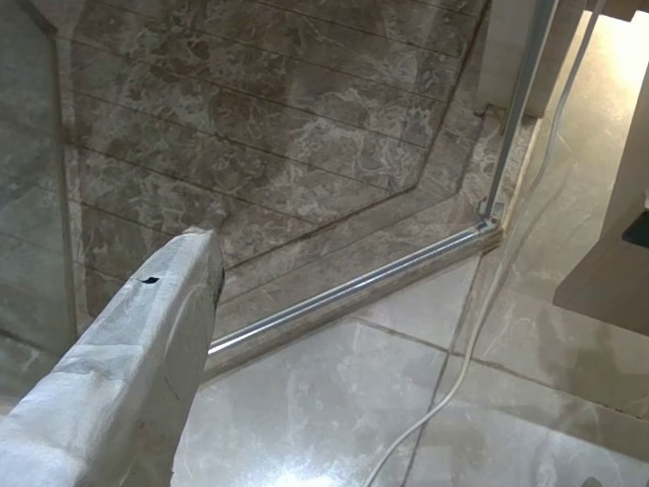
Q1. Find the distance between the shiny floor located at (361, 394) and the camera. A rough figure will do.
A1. 68 cm

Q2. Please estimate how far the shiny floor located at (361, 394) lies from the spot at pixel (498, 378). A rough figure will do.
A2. 16 cm

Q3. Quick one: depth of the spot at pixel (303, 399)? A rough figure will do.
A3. 68 cm

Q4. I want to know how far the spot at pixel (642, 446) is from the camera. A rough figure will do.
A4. 63 cm

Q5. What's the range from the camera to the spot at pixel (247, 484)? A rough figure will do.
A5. 65 cm

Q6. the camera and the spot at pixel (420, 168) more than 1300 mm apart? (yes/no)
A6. No

